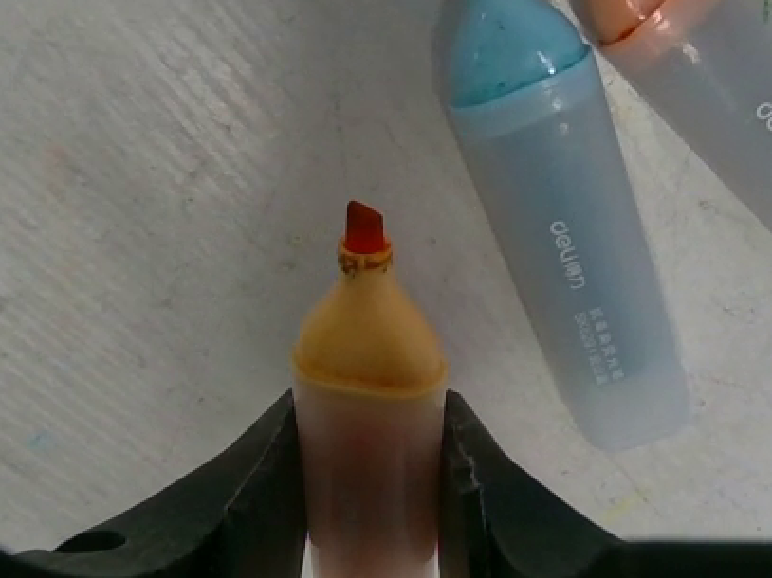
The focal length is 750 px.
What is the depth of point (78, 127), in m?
0.13
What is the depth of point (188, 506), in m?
0.09
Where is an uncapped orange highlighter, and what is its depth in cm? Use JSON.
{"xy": [769, 124], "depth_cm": 11.5}
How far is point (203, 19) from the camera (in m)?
0.12
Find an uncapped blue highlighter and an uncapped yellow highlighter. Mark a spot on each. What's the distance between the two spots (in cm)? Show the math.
Uncapped blue highlighter: pixel (558, 199), depth ≈ 12.1 cm
Uncapped yellow highlighter: pixel (370, 484), depth ≈ 12.7 cm
Gap in the image plane ≈ 5.7 cm
Depth gap = 12.7 - 12.1 = 0.6 cm
Distance = √(gap in the image plane² + depth gap²) = √(5.7² + 0.6²) = 5.7 cm
